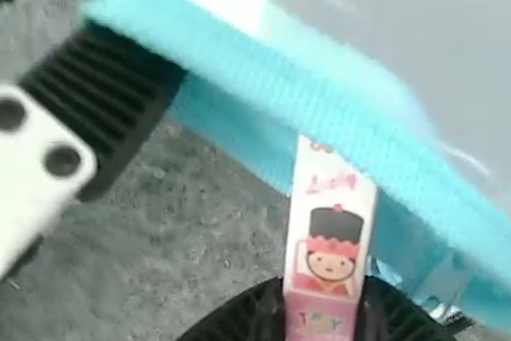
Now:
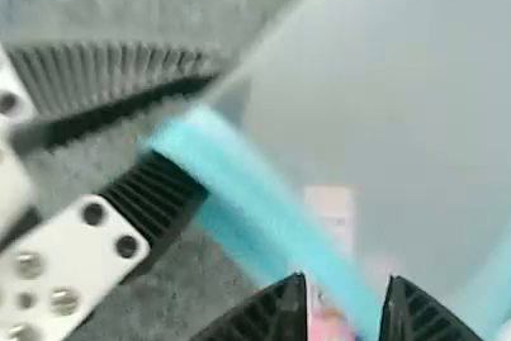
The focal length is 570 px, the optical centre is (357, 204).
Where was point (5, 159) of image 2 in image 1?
out of view
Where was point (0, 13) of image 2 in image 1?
out of view
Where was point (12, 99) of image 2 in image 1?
out of view
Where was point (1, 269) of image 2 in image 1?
out of view
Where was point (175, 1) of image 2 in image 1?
out of view
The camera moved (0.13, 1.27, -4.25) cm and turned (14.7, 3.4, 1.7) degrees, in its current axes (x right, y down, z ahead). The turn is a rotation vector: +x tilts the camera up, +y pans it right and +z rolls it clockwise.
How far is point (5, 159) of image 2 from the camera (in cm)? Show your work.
In image 1: out of view, so can't triangulate
Depth ≈ 12.1 cm
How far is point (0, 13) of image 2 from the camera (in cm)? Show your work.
In image 1: out of view, so can't triangulate
Depth ≈ 25.1 cm
